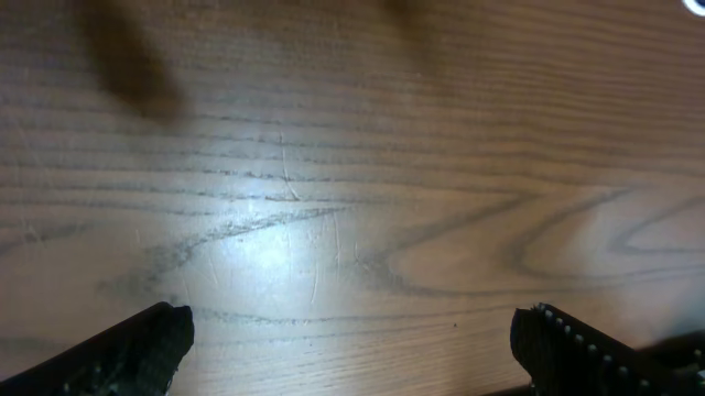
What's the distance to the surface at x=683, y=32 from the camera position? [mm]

Around 180 mm

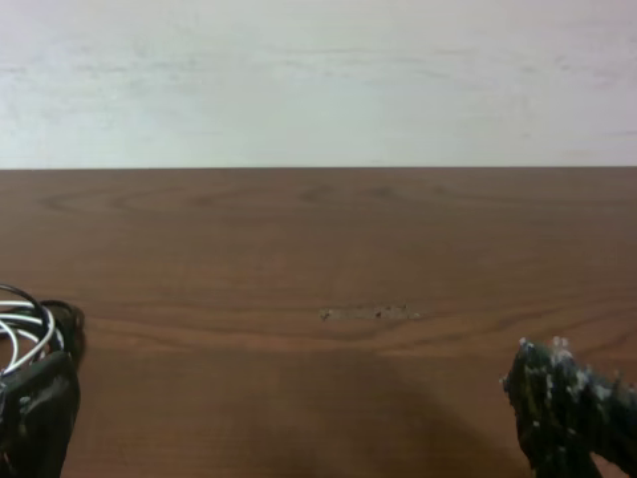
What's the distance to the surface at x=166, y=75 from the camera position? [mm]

Around 534 mm

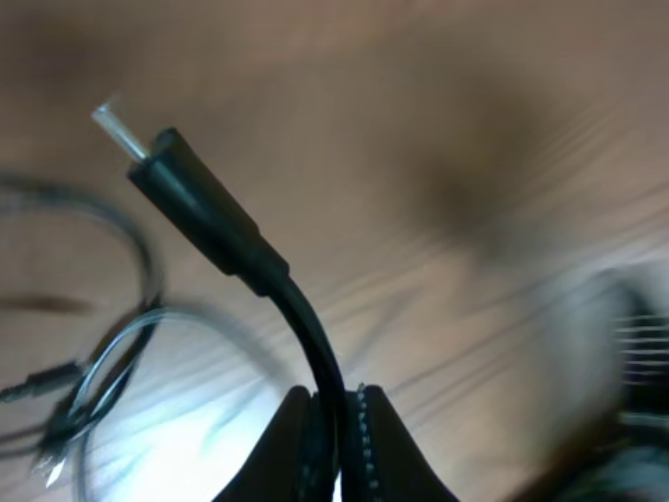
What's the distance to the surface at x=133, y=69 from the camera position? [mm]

Around 253 mm

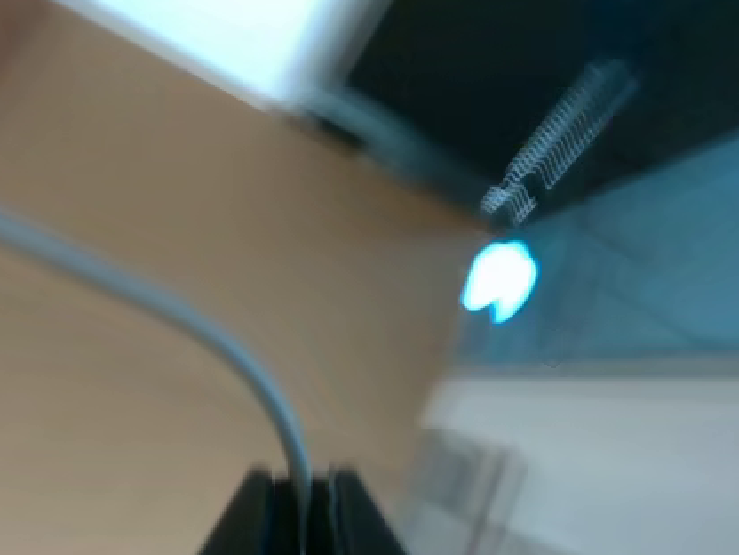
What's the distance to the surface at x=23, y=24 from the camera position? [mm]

Around 749 mm

